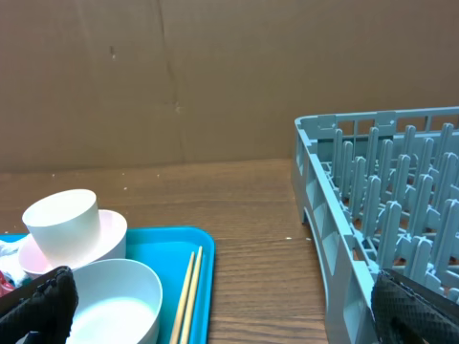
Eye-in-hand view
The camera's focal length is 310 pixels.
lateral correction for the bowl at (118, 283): left
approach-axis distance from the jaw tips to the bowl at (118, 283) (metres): 0.164
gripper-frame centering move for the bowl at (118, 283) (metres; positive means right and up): (-0.107, -0.162)
